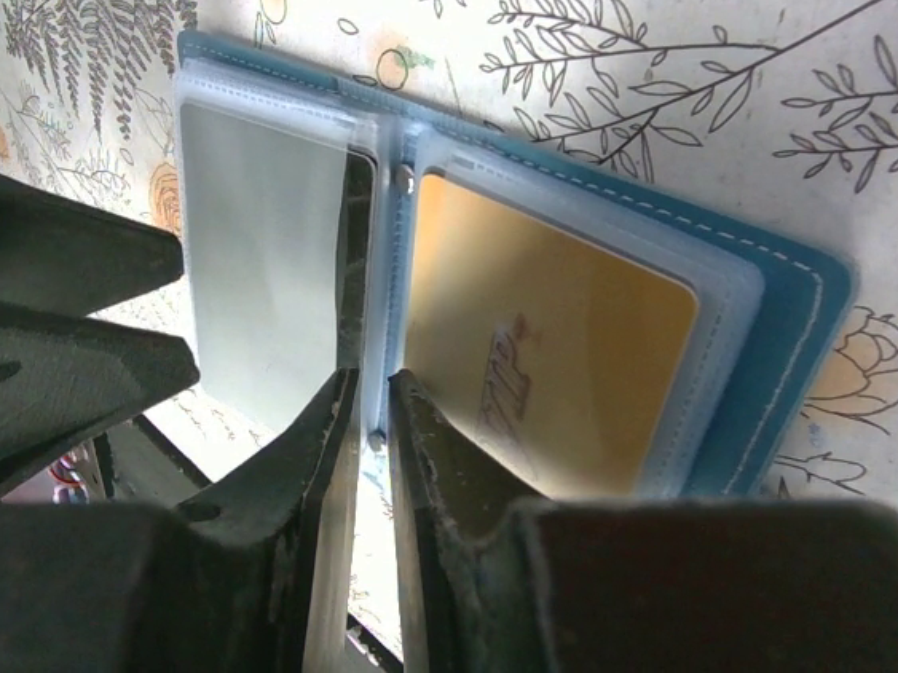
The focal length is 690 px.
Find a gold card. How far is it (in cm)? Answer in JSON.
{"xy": [551, 326], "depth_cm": 12.0}
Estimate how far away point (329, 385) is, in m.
0.131
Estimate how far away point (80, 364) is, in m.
0.138
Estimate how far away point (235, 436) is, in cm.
25.1
